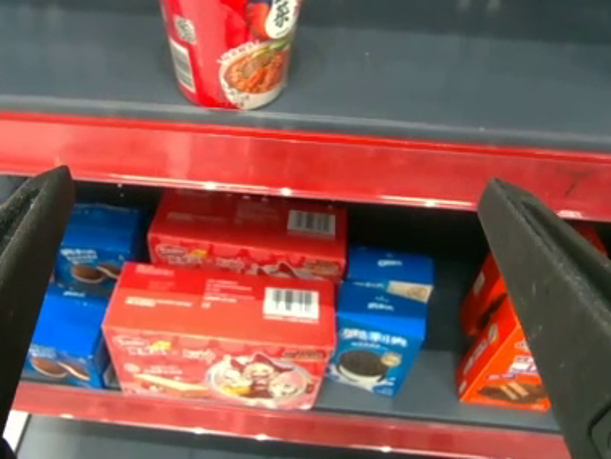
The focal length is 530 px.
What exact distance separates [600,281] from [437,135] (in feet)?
0.781

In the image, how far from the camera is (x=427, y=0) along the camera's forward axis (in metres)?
0.449

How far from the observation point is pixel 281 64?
1.049 ft

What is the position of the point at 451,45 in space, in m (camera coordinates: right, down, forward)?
(0.107, -0.137, 0.404)

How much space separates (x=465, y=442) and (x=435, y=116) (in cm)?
48.2

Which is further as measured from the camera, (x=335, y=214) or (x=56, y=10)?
(x=335, y=214)

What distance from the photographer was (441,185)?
1.034 feet

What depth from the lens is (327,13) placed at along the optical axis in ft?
1.391

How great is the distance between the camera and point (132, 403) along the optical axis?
0.628 metres

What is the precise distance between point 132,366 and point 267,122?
37.5 cm

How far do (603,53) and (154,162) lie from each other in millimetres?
337

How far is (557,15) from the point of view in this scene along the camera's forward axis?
44.8cm

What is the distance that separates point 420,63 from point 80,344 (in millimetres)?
460

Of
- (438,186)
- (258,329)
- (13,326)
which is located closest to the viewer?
(13,326)

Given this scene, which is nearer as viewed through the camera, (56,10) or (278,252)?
(56,10)

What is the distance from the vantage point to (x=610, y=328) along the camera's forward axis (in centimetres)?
9.0

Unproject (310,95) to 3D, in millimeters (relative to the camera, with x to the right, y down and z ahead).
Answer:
(2, -88, 346)

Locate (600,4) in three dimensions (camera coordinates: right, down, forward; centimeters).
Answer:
(24.3, -18.8, 46.7)

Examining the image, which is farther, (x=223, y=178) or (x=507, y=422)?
(x=507, y=422)

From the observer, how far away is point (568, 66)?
397 millimetres

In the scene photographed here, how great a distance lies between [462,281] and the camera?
0.793 metres

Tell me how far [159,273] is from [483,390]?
16.29 inches

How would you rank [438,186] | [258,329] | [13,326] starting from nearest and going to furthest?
[13,326], [438,186], [258,329]
